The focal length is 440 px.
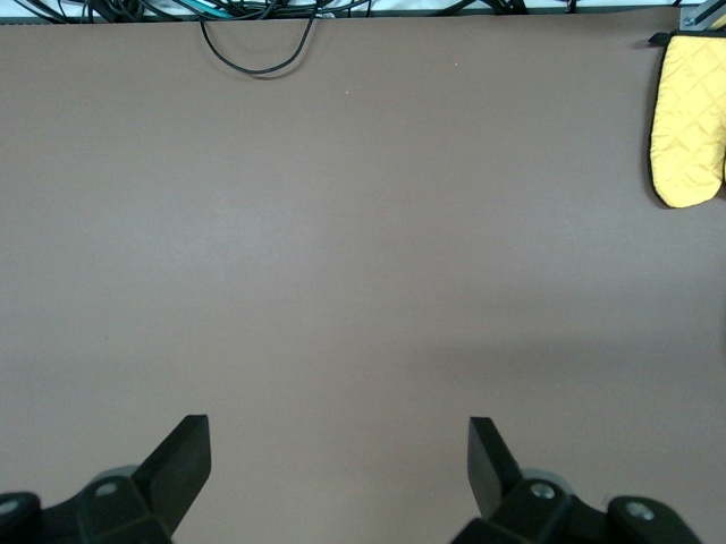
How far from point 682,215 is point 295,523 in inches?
27.51

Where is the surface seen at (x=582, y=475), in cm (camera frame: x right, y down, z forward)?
(30.7, 28.3, 62.0)

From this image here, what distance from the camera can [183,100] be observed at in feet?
2.012

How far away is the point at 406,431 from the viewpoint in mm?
621

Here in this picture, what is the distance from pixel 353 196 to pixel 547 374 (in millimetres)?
370

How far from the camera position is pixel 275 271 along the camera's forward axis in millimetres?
618

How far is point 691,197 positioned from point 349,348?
1.664 feet

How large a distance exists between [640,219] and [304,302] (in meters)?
0.482

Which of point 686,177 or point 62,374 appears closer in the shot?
point 686,177

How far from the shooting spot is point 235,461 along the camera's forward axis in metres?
0.628

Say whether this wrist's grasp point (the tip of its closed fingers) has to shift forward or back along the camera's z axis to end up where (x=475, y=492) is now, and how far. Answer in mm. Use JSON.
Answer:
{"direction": "back", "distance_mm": 26}

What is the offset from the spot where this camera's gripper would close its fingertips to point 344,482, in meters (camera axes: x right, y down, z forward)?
(-0.022, 0.231, 0.462)

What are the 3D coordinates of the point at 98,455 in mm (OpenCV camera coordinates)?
(-389, 258, 631)

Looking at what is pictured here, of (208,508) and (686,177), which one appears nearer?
(686,177)

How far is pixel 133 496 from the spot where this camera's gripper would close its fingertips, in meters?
0.075

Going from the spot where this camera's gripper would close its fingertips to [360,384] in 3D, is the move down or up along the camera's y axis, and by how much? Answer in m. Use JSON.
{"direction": "down", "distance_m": 0.090}

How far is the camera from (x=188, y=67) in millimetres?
612

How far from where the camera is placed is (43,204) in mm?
621

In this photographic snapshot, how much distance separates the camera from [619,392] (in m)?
0.616

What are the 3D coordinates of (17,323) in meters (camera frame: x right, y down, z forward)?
(-0.502, 0.067, 0.626)

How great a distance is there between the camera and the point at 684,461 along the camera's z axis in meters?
0.617

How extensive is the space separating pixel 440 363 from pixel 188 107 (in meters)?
0.504

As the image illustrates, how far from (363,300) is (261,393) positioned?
0.197 metres

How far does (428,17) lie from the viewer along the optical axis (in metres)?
0.604
